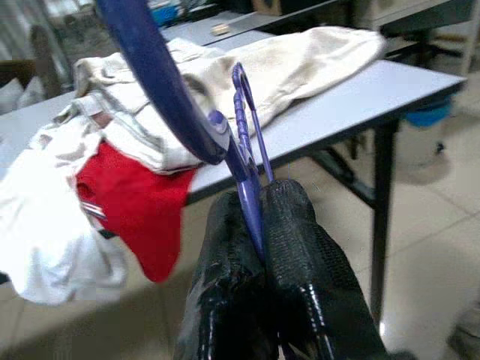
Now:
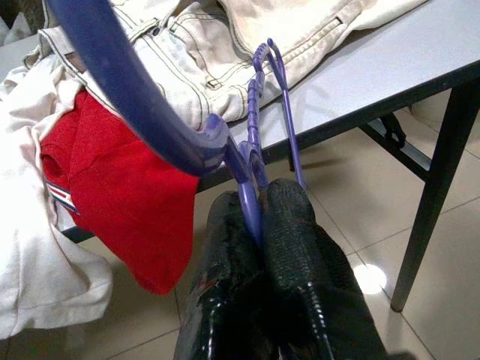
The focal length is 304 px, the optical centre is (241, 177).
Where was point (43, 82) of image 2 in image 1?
[74, 135]
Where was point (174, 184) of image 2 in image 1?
[169, 198]
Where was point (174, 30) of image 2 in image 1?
hidden
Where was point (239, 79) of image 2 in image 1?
hidden
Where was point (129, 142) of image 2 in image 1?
[138, 173]
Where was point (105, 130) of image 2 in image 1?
[123, 166]
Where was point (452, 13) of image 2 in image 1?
[361, 87]
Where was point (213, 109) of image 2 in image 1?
hidden
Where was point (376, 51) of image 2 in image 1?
[309, 112]
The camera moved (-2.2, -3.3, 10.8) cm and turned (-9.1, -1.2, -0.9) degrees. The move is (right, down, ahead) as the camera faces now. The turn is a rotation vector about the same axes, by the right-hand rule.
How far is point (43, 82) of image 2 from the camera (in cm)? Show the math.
In image 1: (74, 135)
Lens distortion: small
Corrected for the turn = (74, 135) rotated by (9.1, 1.2, 0.9) degrees = (77, 82)
Shift in x = 77 - 43 = 34 px
Pixels from centre = 77 - 241 = -164 px
Depth = (focal length · move right - pixels from centre · move ahead) / shift = (304 · (-2.2) - (-164) · 10.8) / 34 = (-668.8 - (-1771.2)) / 34 = 1102.4 / 34 = 32.4 cm
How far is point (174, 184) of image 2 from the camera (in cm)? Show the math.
In image 1: (169, 198)
Lens distortion: small
Corrected for the turn = (169, 198) rotated by (9.1, 1.2, 0.9) degrees = (176, 149)
Shift in y = 149 - 184 = -35 px
Pixels from centre = 149 - 177 = -28 px
Depth = (focal length · move down - pixels from centre · move ahead) / shift = (304 · (-3.3) - (-28) · 10.8) / (-35) = (-1003.2 - (-302.4)) / (-35) = -700.8 / (-35) = 20.0 cm
